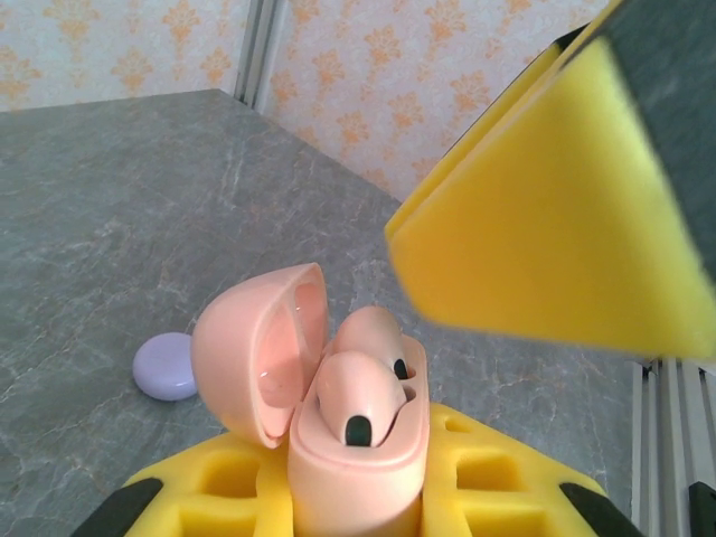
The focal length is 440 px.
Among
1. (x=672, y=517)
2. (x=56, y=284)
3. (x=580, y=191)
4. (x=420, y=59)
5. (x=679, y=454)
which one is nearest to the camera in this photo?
(x=580, y=191)

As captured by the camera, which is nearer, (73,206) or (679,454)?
(73,206)

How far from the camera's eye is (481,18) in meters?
0.529

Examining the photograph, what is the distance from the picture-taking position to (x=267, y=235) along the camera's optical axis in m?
0.457

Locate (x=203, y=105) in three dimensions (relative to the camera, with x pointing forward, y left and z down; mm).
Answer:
(636, 217, -238)

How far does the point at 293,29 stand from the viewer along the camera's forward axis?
0.668m

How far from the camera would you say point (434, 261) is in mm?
65

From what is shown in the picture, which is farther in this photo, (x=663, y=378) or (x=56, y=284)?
(x=663, y=378)

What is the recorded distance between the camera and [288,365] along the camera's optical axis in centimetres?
7.7

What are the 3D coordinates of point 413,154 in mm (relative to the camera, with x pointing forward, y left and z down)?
(644, -89, -168)

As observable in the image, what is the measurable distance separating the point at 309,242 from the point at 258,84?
1.280 ft

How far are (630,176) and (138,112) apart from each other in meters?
0.624

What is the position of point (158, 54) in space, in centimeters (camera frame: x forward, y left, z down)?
(58.2, 25.9, -28.7)

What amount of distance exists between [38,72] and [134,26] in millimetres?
126

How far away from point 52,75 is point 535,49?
0.553 meters

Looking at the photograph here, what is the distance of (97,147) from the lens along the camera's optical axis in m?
0.472

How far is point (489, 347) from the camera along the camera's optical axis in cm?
44.4

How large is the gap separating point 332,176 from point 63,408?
431 mm

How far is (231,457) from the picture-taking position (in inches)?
2.72

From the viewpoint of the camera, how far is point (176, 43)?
594 millimetres

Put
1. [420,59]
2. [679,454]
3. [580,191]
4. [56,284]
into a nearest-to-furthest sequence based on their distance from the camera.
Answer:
1. [580,191]
2. [56,284]
3. [679,454]
4. [420,59]

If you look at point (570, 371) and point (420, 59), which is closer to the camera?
point (570, 371)

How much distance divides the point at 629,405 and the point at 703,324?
19.50 inches
